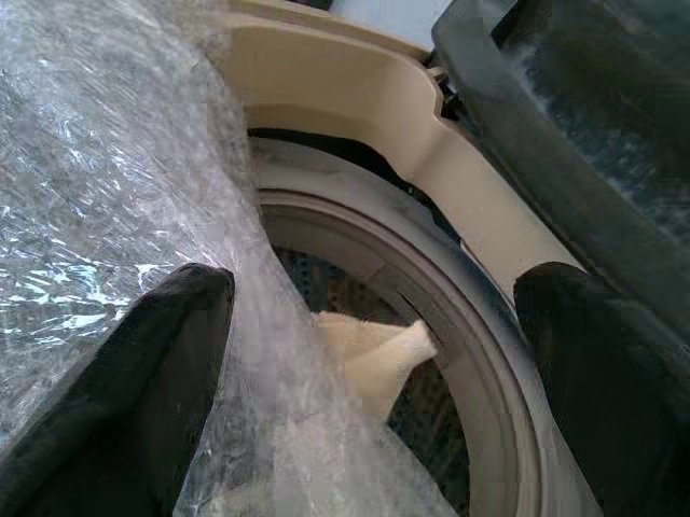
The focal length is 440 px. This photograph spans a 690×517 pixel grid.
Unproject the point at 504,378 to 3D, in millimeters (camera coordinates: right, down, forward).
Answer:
(155, 122, 423)

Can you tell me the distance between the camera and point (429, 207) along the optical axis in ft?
1.577

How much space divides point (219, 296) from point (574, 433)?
7.2 centimetres

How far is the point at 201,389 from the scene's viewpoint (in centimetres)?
8.2

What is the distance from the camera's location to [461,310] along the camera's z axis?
452 mm

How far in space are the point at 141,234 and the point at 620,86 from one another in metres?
0.345

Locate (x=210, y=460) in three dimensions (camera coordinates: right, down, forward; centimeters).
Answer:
(-3.2, 4.9, 10.3)

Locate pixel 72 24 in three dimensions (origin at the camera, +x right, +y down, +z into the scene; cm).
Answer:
(-9.0, -7.6, 14.4)

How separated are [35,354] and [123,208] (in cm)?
4.1

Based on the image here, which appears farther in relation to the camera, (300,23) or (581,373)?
(300,23)

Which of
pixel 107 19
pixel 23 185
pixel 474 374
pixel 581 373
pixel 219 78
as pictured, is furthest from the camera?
pixel 474 374

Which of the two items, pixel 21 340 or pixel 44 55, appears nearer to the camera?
pixel 21 340

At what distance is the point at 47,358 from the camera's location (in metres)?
0.089

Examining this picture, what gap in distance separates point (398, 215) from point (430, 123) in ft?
0.370

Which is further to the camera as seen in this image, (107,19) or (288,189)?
(288,189)

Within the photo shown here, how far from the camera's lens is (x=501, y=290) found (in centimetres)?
40.3

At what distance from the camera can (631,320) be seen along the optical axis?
70mm

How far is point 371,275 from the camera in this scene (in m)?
0.509

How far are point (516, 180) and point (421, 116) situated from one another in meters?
0.106

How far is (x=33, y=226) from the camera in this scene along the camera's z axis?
0.104 metres

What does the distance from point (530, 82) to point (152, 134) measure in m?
0.314

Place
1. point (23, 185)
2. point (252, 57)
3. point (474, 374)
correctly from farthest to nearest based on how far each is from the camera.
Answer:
point (474, 374) > point (252, 57) > point (23, 185)

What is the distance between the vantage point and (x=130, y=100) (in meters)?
0.141
